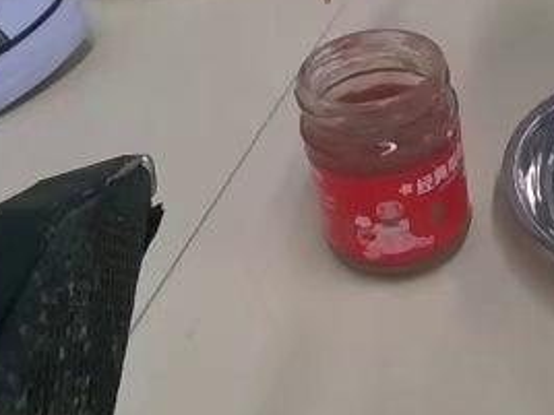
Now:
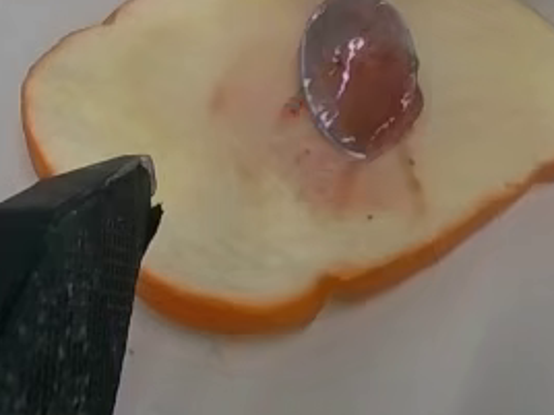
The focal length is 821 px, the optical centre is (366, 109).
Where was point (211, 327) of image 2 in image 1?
out of view
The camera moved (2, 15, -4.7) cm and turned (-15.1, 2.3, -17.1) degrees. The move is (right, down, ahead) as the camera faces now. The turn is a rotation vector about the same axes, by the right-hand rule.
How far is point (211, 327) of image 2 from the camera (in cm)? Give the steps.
Same point in image 1: out of view, so can't triangulate
Estimated depth ≈ 16.4 cm
